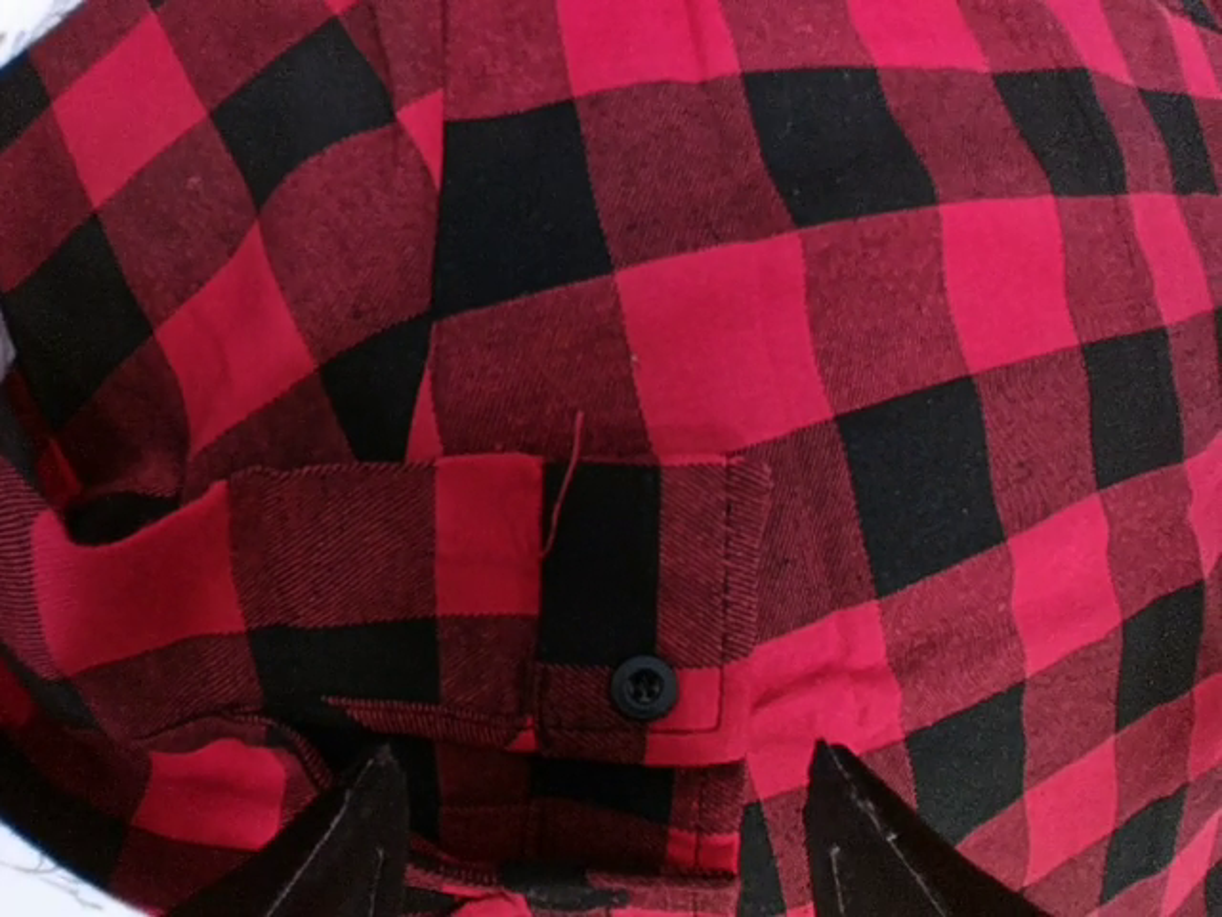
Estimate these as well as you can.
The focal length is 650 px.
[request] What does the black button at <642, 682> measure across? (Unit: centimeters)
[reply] It measures about 1.2 centimeters.
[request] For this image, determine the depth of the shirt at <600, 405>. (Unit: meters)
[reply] Looks like 0.124 meters.
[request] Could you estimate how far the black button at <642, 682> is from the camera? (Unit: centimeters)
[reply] That's 11.6 centimeters.
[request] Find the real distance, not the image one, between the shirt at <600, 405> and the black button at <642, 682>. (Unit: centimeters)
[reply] 5.3 centimeters
